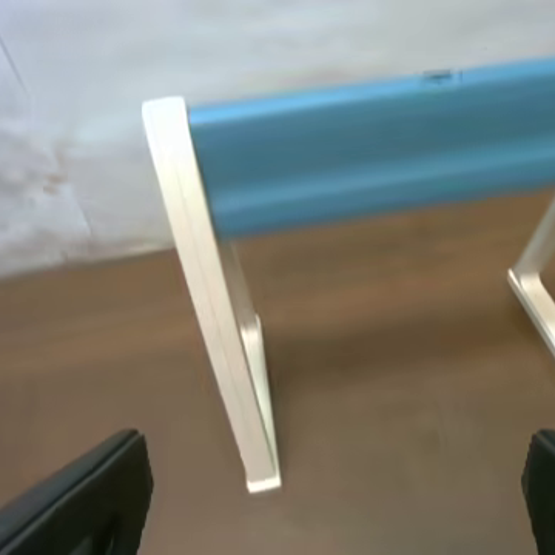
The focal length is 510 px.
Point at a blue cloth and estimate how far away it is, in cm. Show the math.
Location: (316, 156)
Edges: (428, 75), (446, 201)
Size in pixels = sqrt((446 - 428)^2 + (201 - 75)^2) = 127 px
True size: about 7.0 cm
Distance = focal length * true size / size in pixels = 510 * 7.0 / 127 = 28.1 cm
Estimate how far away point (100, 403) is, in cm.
45.3
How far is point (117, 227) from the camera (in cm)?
56.7
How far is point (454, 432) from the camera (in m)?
0.415
